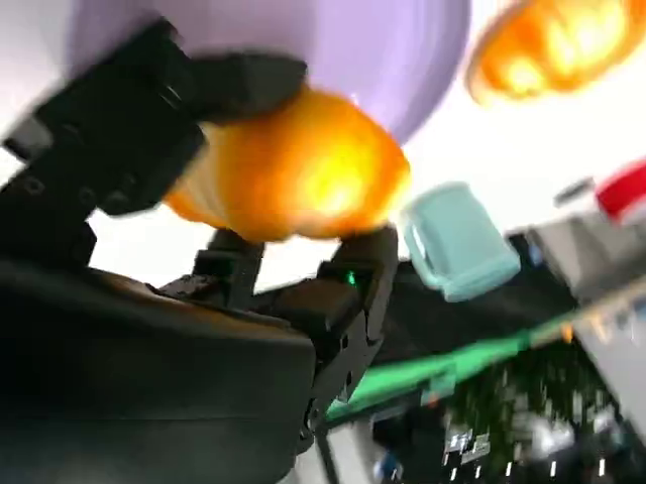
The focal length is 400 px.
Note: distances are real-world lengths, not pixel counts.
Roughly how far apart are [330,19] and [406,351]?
0.773 meters

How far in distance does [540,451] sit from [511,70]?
4.098 metres

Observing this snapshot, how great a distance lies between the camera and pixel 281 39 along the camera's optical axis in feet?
0.648

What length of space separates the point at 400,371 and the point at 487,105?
717 mm

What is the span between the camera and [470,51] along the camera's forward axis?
0.799ft

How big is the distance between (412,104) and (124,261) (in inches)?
10.46

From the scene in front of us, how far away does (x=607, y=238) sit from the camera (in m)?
1.626

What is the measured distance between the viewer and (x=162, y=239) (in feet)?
1.053

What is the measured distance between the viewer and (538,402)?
3.418 meters

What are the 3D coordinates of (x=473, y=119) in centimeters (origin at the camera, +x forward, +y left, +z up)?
(31.1, -11.9, 10.0)

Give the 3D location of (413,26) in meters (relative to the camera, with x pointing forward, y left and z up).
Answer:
(0.209, -0.048, 0.117)

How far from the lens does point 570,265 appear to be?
68.30 inches

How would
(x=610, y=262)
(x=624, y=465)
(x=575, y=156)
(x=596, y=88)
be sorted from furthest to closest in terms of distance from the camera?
(x=624, y=465) → (x=610, y=262) → (x=575, y=156) → (x=596, y=88)

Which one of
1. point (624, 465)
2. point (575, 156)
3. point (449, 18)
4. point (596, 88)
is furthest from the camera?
point (624, 465)

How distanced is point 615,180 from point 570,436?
3.741m

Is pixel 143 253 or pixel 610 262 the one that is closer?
pixel 143 253

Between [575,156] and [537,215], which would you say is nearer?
[575,156]

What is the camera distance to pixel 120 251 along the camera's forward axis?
1.061ft

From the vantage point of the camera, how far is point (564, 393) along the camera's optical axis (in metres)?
3.319

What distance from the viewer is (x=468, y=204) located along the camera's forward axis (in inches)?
15.41

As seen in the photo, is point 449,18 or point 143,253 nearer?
point 449,18

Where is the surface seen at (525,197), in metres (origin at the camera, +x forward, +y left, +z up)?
(0.489, -0.251, 0.061)

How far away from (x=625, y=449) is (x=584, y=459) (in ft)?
1.057
